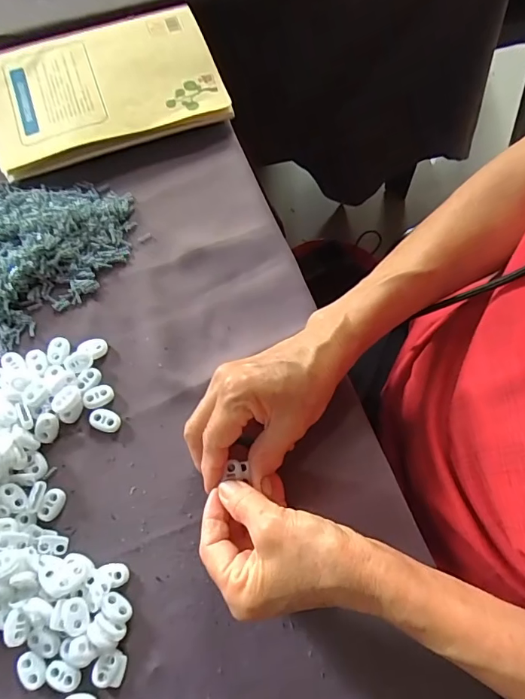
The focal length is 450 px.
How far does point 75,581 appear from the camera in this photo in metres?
0.30

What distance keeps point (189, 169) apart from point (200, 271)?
10.8cm

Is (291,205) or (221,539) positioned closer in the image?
(221,539)

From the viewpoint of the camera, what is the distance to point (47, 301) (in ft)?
1.28

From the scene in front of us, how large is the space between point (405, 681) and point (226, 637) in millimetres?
120

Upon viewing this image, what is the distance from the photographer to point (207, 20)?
0.49 meters

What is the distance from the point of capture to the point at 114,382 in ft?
1.18

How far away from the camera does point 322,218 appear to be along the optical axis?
106.9 cm

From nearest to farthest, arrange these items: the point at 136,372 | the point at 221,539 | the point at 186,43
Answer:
1. the point at 221,539
2. the point at 136,372
3. the point at 186,43

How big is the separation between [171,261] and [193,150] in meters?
0.12

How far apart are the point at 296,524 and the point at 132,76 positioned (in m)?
0.42

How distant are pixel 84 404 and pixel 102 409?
0.047 feet

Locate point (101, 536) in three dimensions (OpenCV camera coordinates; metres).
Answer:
(-0.111, 0.132, 0.318)

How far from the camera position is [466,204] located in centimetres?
31.6

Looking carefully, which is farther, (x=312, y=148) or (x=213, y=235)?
(x=312, y=148)

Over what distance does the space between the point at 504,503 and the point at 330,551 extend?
0.11 metres

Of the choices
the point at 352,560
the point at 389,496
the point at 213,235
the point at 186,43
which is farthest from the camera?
the point at 186,43

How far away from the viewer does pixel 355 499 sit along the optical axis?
0.32 meters

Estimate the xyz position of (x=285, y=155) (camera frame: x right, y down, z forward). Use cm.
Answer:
(4.0, -30.3, 74.5)

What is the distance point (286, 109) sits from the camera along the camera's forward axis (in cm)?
62.6

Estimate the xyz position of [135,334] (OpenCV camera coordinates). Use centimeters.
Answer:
(-9.9, -1.0, 37.3)

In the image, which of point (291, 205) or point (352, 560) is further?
point (291, 205)

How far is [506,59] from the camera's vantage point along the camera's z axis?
0.83 metres
